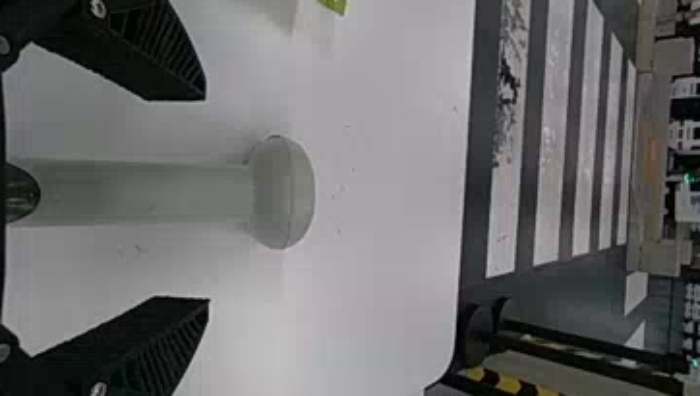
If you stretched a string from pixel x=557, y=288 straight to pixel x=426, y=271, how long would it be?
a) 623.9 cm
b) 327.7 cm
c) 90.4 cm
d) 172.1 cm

b

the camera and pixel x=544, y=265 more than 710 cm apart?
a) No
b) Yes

a

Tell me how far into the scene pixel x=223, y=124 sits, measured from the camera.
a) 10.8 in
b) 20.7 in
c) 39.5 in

a

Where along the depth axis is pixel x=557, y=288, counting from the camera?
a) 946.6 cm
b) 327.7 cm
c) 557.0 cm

b

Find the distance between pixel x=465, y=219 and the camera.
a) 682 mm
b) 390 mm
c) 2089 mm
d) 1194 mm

c

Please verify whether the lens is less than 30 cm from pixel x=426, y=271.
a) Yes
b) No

b

